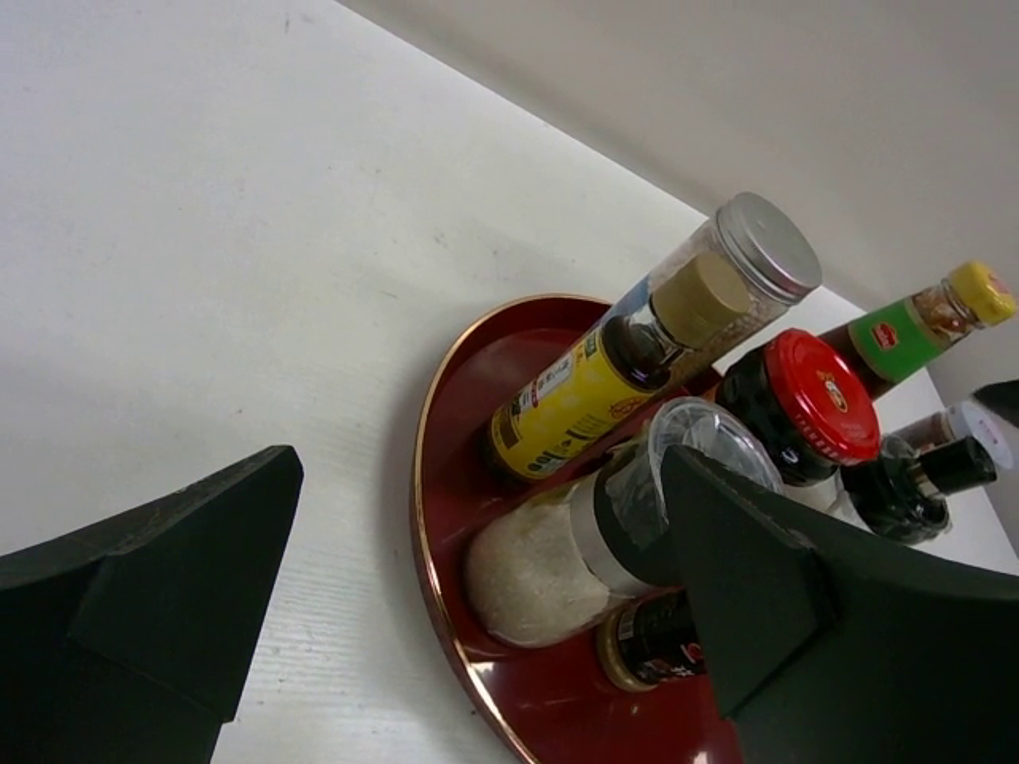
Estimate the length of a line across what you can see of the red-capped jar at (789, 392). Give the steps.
Physical span ~ 6.1 cm
Endpoints: (754, 351), (852, 464)
Span in pixels = sqrt((852 - 754)**2 + (464 - 351)**2) = 150 px
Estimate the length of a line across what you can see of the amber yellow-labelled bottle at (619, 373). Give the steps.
Physical span ~ 3.8 cm
Endpoints: (586, 334), (644, 403)
Span in pixels = sqrt((644 - 586)**2 + (403 - 334)**2) = 90 px
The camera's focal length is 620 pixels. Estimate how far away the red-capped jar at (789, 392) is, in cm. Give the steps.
Distance from the camera = focal length * physical span / span in pixels = 620 * 6.1 / 150 = 25.2 cm
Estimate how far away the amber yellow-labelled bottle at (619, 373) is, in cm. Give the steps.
Distance from the camera = focal length * physical span / span in pixels = 620 * 3.8 / 90 = 26.2 cm
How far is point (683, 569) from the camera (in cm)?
13.4
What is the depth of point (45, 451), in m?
0.22
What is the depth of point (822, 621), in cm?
7.6
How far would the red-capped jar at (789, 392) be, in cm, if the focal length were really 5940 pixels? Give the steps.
Distance from the camera = focal length * physical span / span in pixels = 5940 * 6.1 / 150 = 241.6 cm
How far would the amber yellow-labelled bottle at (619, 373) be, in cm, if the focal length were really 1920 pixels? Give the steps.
Distance from the camera = focal length * physical span / span in pixels = 1920 * 3.8 / 90 = 81.1 cm
